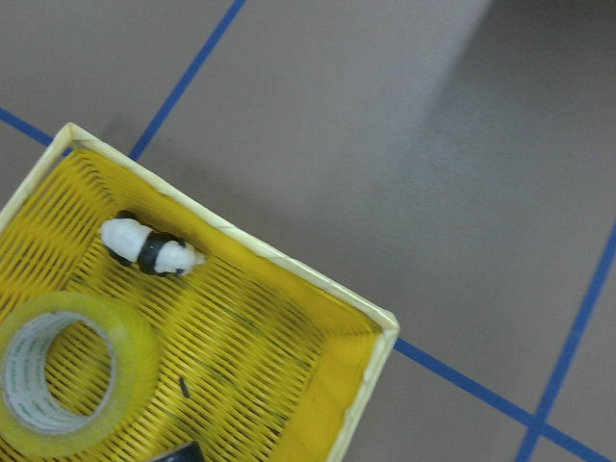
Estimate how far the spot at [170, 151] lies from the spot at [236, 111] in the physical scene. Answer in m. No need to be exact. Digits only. 0.07
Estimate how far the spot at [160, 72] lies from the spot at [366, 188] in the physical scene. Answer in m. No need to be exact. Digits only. 0.23
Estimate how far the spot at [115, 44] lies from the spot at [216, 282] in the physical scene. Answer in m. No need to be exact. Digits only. 0.26
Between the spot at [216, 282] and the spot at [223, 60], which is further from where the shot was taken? spot at [223, 60]
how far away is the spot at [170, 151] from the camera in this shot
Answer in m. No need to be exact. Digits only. 0.41
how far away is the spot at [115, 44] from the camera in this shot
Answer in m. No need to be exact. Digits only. 0.43
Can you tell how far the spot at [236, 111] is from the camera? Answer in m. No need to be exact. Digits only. 0.41
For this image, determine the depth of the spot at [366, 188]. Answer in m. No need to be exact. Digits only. 0.39
